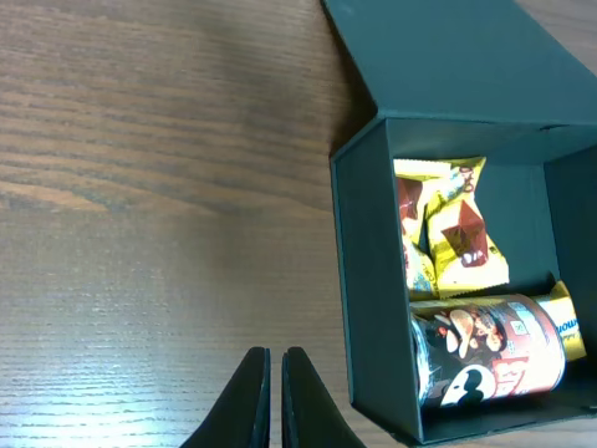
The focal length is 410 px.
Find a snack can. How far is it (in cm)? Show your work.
Pixel: (488, 341)
Opposite edges: (484, 298), (494, 398)
Span in the image = √((494 - 484)² + (398 - 298)²) = 100 px
Physical span ≈ 5.9 cm
Depth = focal length · physical span / span in the image = 410 · 5.9 / 100 = 24.2 cm
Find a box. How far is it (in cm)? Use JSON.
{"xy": [483, 91], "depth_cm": 26.4}
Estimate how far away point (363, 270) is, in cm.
26.2
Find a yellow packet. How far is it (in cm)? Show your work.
Pixel: (472, 268)
Opposite edges: (450, 174), (475, 290)
Span in the image = √((475 - 450)² + (290 - 174)²) = 119 px
Physical span ≈ 8.4 cm
Depth = focal length · physical span / span in the image = 410 · 8.4 / 119 = 28.9 cm
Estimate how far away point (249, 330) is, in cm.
27.5
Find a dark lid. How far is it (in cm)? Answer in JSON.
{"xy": [460, 60], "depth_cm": 28.4}
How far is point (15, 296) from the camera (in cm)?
24.5
